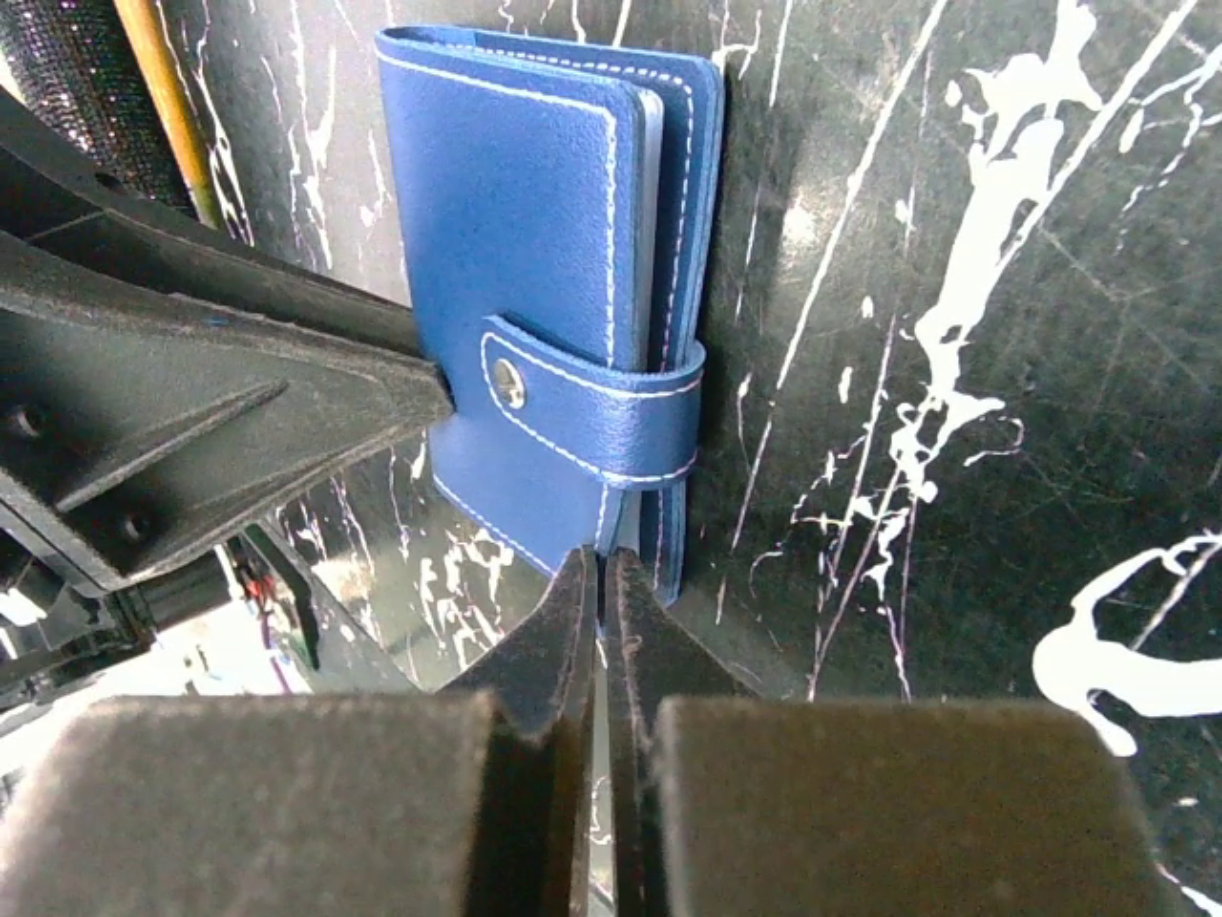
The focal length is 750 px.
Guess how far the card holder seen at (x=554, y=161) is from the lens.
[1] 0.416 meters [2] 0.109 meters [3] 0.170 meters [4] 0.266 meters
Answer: 2
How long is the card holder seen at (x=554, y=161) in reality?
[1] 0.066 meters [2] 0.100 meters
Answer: 2
